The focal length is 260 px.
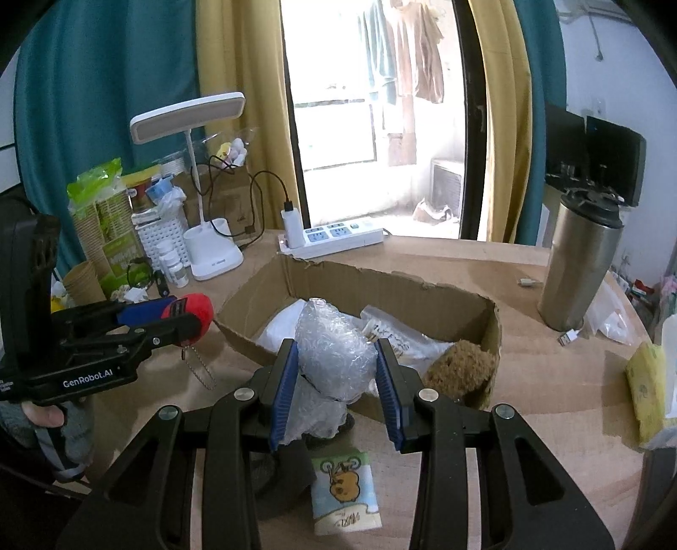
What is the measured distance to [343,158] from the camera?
2.222 metres

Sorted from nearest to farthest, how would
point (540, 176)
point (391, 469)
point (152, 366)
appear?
point (391, 469) → point (152, 366) → point (540, 176)

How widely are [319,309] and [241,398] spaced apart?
0.066 m

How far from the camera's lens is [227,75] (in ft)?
1.453

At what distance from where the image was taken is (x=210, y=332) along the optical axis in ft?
1.056

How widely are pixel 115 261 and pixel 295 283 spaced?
39.3 centimetres

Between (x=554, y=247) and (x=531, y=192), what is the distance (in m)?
0.782

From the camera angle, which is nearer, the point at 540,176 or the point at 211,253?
the point at 211,253

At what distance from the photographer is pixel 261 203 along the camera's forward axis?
54.4 centimetres

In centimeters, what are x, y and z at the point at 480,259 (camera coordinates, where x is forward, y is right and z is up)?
(39.0, 24.6, 2.8)

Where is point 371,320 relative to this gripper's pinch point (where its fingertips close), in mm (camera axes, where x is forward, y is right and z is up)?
(115, 34, -6)

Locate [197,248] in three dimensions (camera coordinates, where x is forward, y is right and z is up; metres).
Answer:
(0.439, -0.257, 0.053)

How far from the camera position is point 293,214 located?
0.415 m

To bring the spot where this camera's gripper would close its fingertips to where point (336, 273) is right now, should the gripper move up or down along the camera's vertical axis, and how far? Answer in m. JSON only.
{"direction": "up", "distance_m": 0.040}

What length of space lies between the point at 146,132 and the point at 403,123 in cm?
239.4

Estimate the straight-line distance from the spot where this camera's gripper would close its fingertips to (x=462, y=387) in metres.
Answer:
0.108

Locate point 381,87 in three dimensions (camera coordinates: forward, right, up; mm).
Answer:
(1215, 275, 1102)

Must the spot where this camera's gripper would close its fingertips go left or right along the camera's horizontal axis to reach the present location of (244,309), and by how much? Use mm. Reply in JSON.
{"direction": "left", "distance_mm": 106}

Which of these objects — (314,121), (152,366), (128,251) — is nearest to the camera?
(152,366)

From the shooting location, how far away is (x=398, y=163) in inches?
90.53

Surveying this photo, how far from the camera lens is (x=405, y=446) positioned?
6.4 centimetres

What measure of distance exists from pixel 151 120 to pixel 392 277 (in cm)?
33.5

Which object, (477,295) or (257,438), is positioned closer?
(257,438)

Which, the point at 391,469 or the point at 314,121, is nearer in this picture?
the point at 391,469

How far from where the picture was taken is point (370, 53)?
1.129 metres

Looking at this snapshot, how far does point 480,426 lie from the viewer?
6.3 centimetres

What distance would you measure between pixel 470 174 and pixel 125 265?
1313 mm
